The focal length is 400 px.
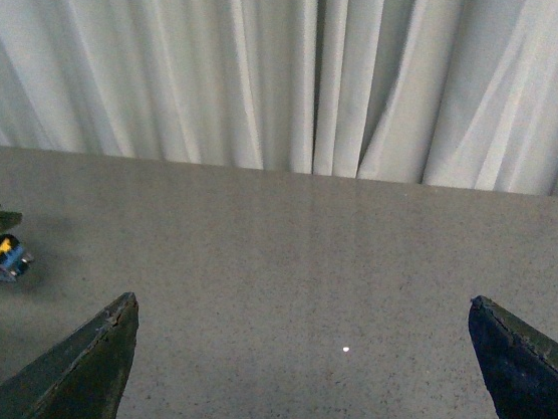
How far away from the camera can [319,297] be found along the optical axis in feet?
1.422

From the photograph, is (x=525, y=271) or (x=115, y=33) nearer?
(x=525, y=271)

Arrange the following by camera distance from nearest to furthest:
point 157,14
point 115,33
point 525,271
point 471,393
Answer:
point 471,393 → point 525,271 → point 157,14 → point 115,33

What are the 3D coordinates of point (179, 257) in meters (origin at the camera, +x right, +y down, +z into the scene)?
(-0.125, 0.060, 0.496)

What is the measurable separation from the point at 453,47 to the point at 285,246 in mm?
343

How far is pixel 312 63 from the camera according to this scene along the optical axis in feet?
1.918

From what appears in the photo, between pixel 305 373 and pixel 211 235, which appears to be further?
pixel 211 235

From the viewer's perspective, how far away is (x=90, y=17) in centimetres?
63.7

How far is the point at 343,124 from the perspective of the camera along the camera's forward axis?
2.035ft

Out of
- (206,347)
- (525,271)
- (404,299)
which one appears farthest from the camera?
(525,271)

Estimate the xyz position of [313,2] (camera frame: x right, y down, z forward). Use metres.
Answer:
(0.046, -0.275, 0.535)

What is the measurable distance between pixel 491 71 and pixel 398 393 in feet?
1.333

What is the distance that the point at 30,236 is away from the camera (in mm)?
537

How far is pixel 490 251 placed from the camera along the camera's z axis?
49.6 cm

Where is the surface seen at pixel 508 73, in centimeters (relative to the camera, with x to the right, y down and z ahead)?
(28.7, -17.0, 50.5)

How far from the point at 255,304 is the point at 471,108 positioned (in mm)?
389

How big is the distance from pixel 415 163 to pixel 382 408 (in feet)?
1.391

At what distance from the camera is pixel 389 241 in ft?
1.701

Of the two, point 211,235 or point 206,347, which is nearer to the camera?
point 206,347

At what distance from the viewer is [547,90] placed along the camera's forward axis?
0.529 m

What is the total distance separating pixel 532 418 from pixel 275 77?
610mm

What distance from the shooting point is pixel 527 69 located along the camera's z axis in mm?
502

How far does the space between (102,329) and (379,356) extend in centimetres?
33.2
